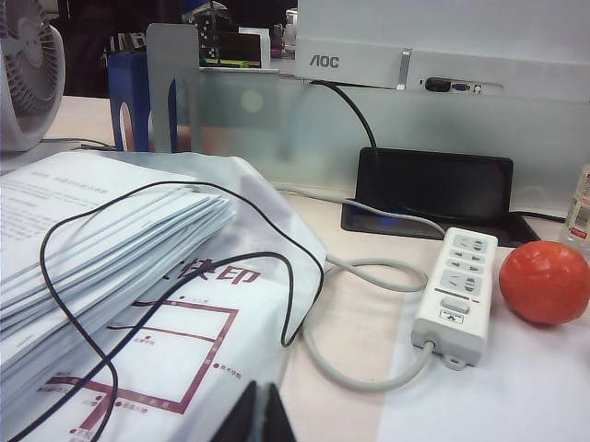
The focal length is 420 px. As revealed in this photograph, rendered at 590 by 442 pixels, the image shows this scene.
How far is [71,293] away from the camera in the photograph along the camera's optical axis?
0.955 ft

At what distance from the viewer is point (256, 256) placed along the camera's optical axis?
0.42 metres

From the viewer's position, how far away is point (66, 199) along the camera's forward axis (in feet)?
1.31

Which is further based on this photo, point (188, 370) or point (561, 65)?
point (561, 65)

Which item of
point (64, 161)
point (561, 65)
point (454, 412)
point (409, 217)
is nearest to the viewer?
point (454, 412)

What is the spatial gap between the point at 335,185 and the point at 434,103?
0.642 feet

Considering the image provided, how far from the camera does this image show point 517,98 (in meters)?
0.60

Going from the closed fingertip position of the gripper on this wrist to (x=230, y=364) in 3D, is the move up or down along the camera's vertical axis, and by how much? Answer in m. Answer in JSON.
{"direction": "down", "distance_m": 0.062}

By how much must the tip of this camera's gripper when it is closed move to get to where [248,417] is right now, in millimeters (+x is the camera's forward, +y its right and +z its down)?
(-11, -2, 1)

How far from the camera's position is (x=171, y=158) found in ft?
1.67

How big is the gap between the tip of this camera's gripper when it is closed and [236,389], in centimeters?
20.7

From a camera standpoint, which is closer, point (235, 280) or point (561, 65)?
point (235, 280)

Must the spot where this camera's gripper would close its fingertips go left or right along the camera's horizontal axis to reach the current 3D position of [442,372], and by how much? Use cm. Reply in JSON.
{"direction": "right", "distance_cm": 12.1}

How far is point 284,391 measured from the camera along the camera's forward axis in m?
0.31

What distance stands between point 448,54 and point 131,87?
20.68 inches

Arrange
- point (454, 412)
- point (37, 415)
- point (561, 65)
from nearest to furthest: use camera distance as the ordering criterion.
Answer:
1. point (37, 415)
2. point (454, 412)
3. point (561, 65)

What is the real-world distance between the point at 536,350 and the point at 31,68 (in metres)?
0.70

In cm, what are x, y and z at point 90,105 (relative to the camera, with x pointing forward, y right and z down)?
(106.9, -53.9, -29.7)

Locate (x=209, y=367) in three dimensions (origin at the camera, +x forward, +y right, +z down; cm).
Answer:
(28.7, -6.4, 10.0)

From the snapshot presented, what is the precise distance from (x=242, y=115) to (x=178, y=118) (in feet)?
0.33

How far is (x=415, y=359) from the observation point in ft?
1.14

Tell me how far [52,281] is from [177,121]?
0.41 m

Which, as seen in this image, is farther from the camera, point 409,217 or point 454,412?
point 409,217

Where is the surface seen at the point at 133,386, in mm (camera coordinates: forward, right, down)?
(271, -109, 106)

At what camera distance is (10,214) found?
1.198ft

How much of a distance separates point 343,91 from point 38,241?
1.480 ft

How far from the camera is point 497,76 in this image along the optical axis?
0.72 m
